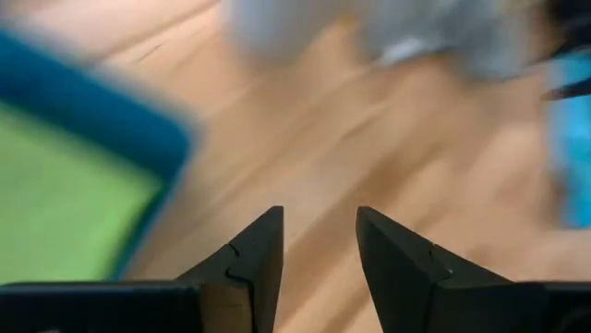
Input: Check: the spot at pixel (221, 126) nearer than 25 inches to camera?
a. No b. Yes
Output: b.
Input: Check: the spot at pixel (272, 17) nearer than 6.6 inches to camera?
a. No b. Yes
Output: a.
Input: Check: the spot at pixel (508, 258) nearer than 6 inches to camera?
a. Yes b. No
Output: b.
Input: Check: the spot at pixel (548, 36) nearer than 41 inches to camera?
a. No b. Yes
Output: b.
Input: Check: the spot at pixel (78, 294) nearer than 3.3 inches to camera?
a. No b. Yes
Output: b.
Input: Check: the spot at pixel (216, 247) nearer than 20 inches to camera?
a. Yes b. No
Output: a.
